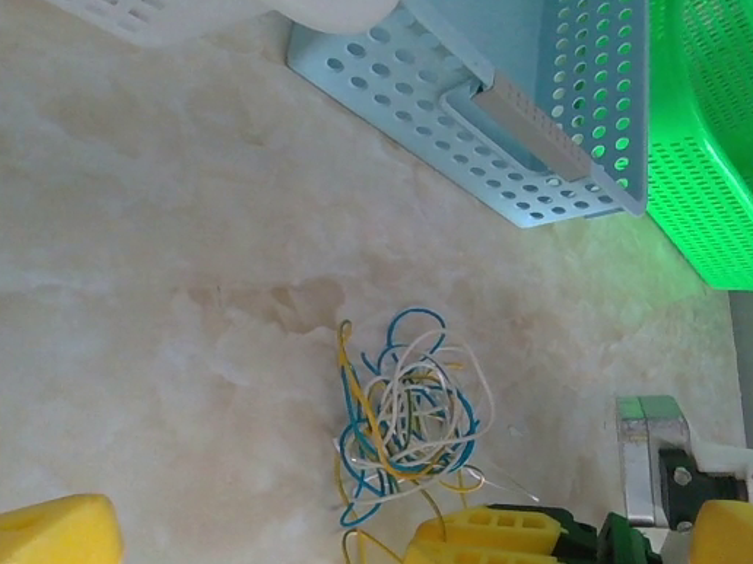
Q: Reading the photo left to right like a line of English text, do you come to the blue basket seen at 561,28 before or after the photo's centre?
A: after
Q: Suppose the planner flips the frame vertically. Which side, right or left, holds the blue basket seen at 561,28?
A: right
